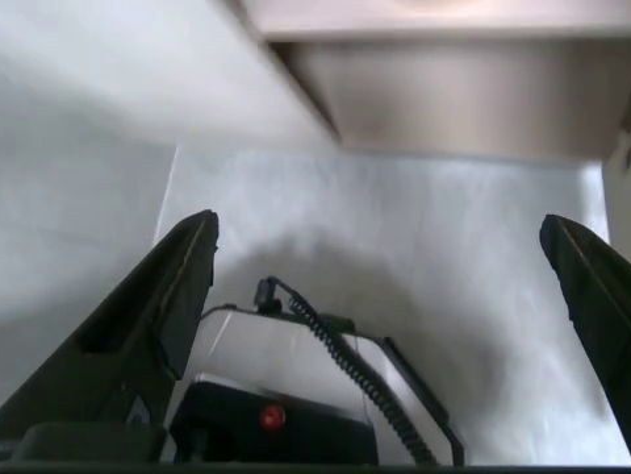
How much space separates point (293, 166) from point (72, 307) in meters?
0.477

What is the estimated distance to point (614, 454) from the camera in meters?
0.591

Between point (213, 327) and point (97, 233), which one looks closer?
point (213, 327)

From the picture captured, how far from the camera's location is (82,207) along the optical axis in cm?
78.4

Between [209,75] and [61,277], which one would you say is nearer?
[209,75]

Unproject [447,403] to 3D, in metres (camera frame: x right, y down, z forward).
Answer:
(0.219, 0.274, 0.695)

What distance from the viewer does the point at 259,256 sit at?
86.7 centimetres

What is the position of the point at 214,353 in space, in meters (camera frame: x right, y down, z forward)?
(-0.130, 0.153, 0.581)

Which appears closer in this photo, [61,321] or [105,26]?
[105,26]

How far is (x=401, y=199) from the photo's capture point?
769 mm

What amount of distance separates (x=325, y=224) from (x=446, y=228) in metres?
0.225

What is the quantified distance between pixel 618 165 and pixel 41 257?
2.804 feet

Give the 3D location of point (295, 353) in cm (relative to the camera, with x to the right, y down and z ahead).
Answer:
(-2.3, 14.3, 53.5)

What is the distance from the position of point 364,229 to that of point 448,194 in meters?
0.163

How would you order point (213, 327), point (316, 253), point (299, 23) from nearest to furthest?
point (299, 23) → point (213, 327) → point (316, 253)

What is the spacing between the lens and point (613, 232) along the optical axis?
1.651 ft

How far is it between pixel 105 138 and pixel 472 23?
0.670m

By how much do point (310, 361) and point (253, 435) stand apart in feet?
0.395

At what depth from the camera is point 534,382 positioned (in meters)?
0.647

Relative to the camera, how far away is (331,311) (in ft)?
2.605

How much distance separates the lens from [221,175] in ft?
3.012

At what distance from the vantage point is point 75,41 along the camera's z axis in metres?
0.498

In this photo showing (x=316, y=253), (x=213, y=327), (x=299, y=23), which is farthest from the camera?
(x=316, y=253)
